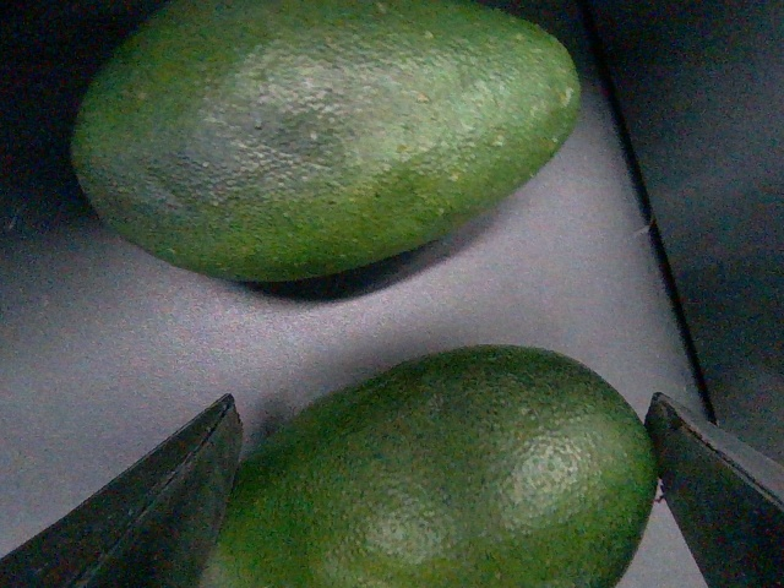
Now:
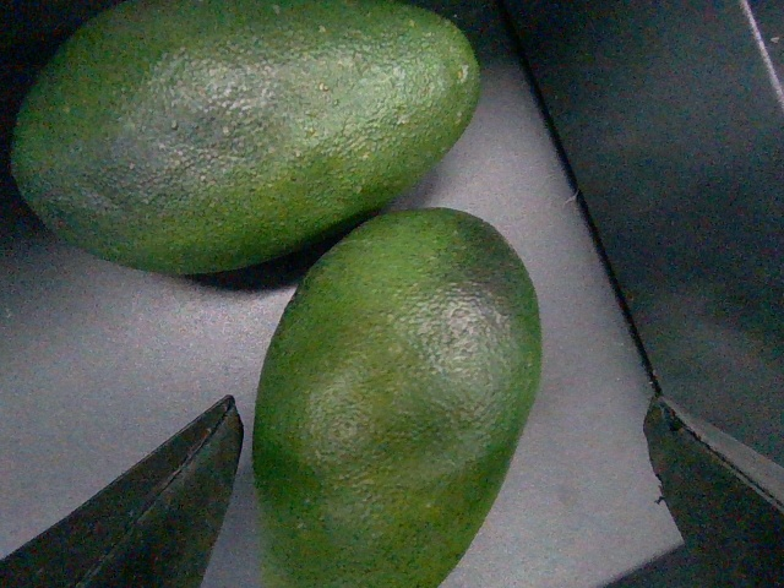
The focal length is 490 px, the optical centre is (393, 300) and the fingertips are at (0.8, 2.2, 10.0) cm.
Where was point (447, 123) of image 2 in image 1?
[542, 148]
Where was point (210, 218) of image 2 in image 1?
[281, 228]
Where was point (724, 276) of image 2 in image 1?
out of view
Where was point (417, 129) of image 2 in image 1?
[512, 152]
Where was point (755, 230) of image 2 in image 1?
out of view
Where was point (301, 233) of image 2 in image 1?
[372, 251]
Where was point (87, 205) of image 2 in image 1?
[150, 200]
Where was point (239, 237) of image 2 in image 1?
[307, 250]
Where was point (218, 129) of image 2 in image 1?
[305, 133]
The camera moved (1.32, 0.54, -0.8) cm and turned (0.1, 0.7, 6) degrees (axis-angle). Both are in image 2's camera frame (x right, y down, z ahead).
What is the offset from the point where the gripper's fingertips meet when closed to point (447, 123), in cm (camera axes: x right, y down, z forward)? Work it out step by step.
In image 1: (542, 148)
Lens distortion: small
Without the rotation = (542, 148) rotated by (-0.1, -0.7, -6) degrees = (519, 135)
Disparity in x = 519 − 447 = 72 px
Pixels from centre = 519 − 393 = 126 px
Depth = (focal length × move right − pixels from centre × move ahead) ÷ disparity = (490 × 1.32 − 126 × (-0.8)) ÷ 72 = (646.8 − (-100.8)) ÷ 72 = 747.6 ÷ 72 = 10.4 cm
Right of the camera = (x − centre x) × depth ÷ focal length = (447 − 393) × 10.4 ÷ 490 = 1.1 cm
Down from the camera = (y − centre y) × depth ÷ focal length = (123 − 300) × 10.4 ÷ 490 = -3.8 cm
Offset = (right, down, depth) − fingertips = (1.1, -3.8, 10.4) − (0.8, 2.2, 10.0) = (0.3, -6.0, 0.4) cm
Would closing now pinch that exact spot? no
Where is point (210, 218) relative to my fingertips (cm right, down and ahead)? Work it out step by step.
In image 1: (281, 228)
Lens distortion: small
Without the rotation = (281, 228) rotated by (-0.1, -0.7, -6) degrees = (268, 241)
Disparity in x = 268 − 210 = 58 px
Pixels from centre = 268 − 393 = -125 px
Depth = (focal length × move right − pixels from centre × move ahead) ÷ disparity = (490 × 1.32 − (-125) × (-0.8)) ÷ 58 = (646.8 − 100) ÷ 58 = 546.8 ÷ 58 = 9.4 cm
Right of the camera = (x − centre x) × depth ÷ focal length = (210 − 393) × 9.4 ÷ 490 = -3.5 cm
Down from the camera = (y − centre y) × depth ÷ focal length = (218 − 300) × 9.4 ÷ 490 = -1.6 cm
Offset = (right, down, depth) − fingertips = (-3.5, -1.6, 9.4) − (0.8, 2.2, 10.0) = (-4.3, -3.8, -0.6) cm
Would closing now pinch that exact spot? no
